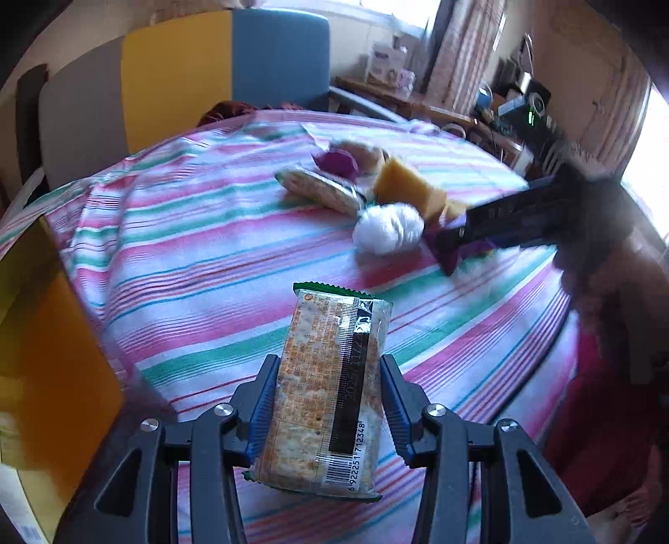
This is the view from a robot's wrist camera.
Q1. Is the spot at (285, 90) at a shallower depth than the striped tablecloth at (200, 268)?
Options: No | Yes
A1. No

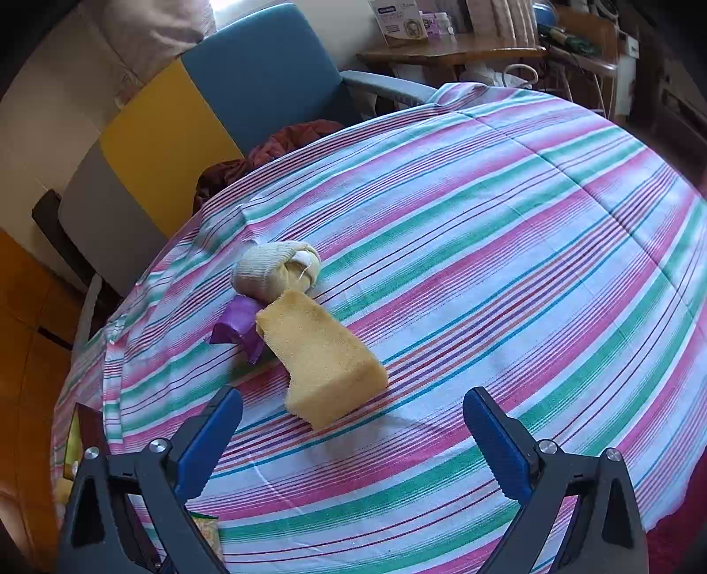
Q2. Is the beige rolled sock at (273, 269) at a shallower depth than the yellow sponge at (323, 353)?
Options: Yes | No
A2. No

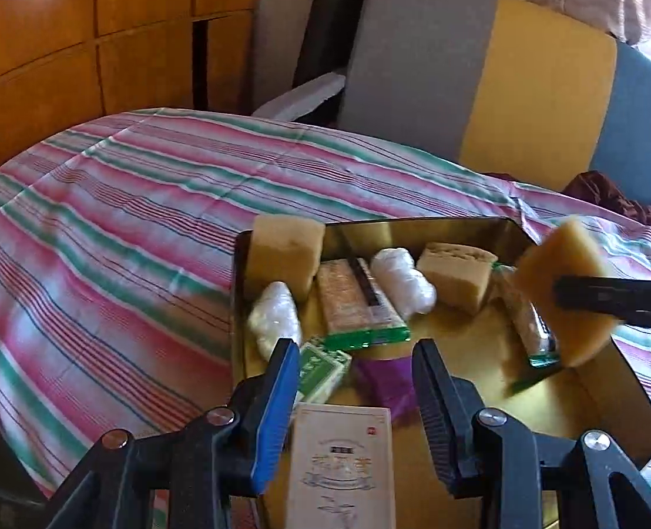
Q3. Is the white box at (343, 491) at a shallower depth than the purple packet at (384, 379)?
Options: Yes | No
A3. Yes

